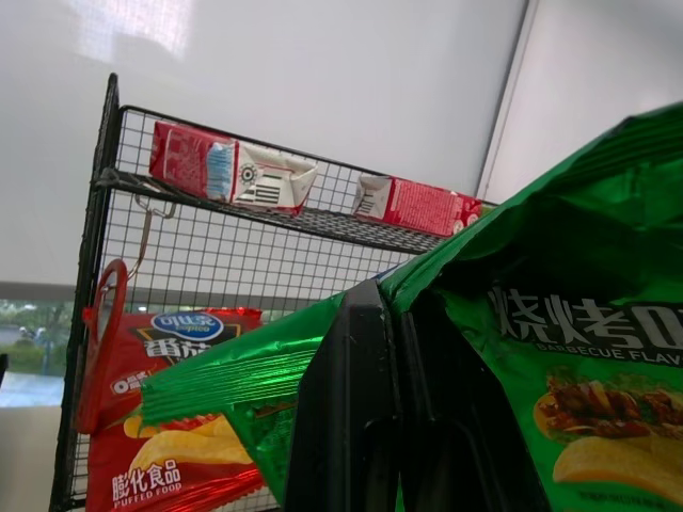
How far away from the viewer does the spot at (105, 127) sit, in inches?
about 9.2 in
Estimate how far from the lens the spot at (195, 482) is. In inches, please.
about 7.9 in
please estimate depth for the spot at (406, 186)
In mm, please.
about 359 mm
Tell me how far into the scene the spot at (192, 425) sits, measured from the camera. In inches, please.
about 9.2 in
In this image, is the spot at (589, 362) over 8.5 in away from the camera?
no
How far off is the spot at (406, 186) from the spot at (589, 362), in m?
about 0.272 m
